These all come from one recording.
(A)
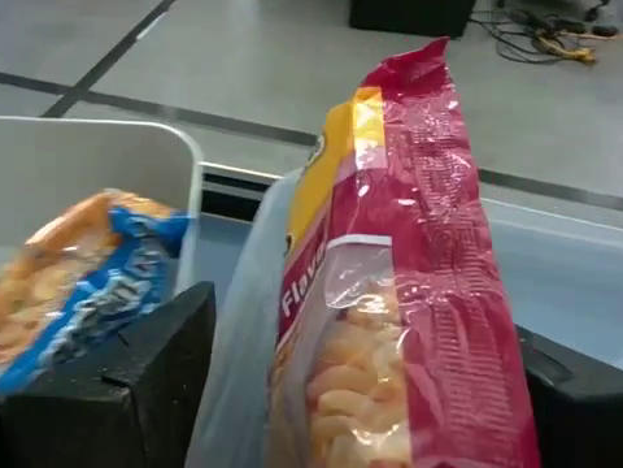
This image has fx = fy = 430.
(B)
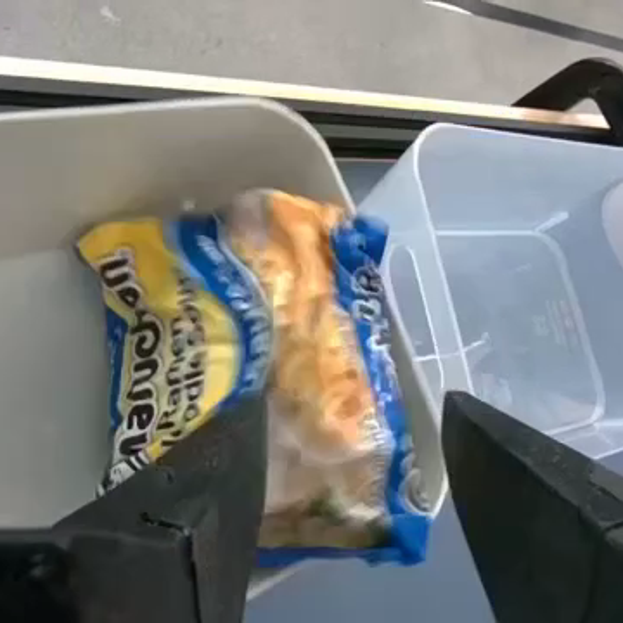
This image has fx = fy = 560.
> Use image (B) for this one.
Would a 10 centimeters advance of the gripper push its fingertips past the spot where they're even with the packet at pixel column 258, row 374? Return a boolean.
true
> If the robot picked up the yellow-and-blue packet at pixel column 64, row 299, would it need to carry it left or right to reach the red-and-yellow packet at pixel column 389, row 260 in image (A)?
right
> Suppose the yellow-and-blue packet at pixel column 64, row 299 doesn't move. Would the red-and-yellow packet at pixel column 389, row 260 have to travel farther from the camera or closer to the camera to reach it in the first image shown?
farther
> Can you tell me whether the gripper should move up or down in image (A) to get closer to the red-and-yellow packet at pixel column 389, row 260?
up
